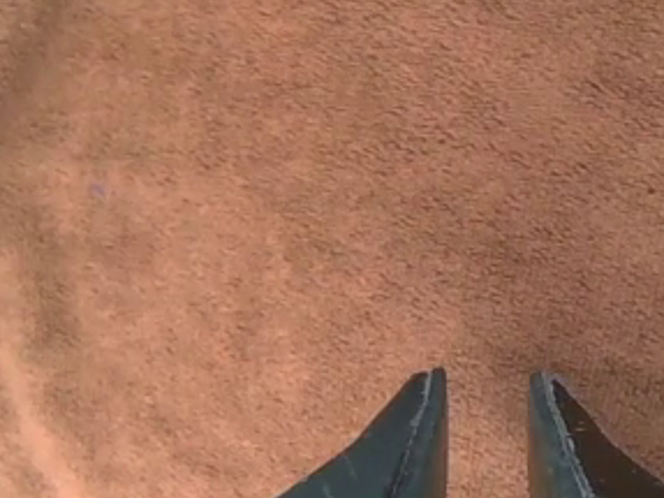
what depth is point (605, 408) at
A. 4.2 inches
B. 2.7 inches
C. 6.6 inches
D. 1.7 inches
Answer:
C
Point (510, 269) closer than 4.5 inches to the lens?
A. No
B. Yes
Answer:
A
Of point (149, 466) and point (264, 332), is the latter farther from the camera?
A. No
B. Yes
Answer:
A
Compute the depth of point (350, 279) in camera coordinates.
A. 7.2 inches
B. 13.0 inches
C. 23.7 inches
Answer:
A
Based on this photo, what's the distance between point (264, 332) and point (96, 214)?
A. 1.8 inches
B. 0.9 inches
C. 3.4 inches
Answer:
A
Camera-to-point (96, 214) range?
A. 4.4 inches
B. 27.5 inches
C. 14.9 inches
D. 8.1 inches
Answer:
D
